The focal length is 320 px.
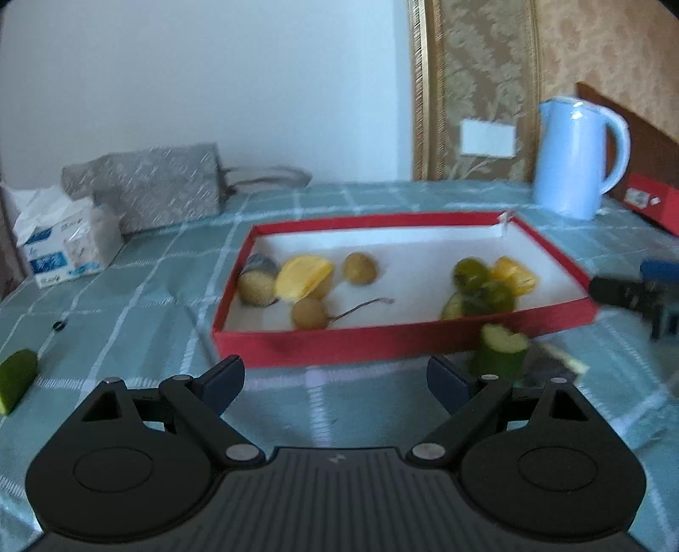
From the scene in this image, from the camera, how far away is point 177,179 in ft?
1.425

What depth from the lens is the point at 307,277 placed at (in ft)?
0.810

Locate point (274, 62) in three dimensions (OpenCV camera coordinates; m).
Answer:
(-0.148, -0.522, 0.609)

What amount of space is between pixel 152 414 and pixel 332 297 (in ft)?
0.665

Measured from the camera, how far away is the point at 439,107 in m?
0.632

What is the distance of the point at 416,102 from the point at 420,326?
62.2cm

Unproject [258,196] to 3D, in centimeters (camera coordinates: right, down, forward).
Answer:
(-14.8, -16.3, 57.0)

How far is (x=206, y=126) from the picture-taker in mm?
656

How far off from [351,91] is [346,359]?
702mm

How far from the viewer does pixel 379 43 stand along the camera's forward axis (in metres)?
0.620

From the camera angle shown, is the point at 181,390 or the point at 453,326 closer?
the point at 181,390

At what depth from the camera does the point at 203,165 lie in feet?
1.432

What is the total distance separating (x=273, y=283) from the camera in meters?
0.253

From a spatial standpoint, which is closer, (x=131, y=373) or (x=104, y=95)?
(x=131, y=373)

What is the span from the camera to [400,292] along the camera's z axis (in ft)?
0.906

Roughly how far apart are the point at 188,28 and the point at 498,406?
2.892 feet

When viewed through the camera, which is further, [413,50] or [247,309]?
[413,50]

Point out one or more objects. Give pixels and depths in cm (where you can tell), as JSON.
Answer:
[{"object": "tissue pack", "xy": [63, 242]}, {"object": "light blue kettle", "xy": [572, 156], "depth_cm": 44.0}, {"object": "grey bag", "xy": [148, 187], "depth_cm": 42.2}, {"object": "red box", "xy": [654, 204]}, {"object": "red tray", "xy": [403, 337], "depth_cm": 19.4}]
